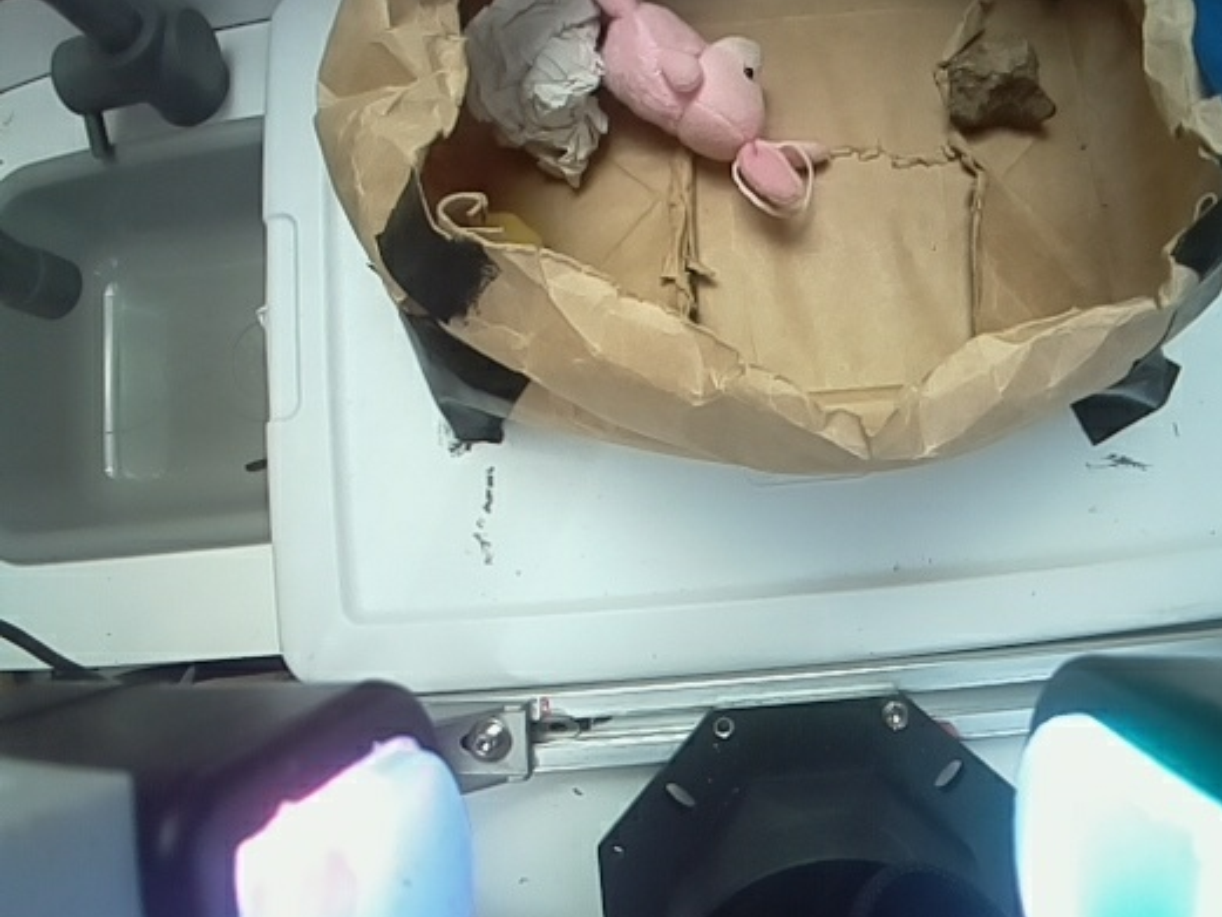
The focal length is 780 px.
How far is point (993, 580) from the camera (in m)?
0.275
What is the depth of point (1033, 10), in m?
0.292
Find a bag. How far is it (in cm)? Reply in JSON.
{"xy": [972, 282], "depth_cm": 28.1}
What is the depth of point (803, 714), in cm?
26.3
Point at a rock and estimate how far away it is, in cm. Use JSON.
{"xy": [988, 80], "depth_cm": 26.3}
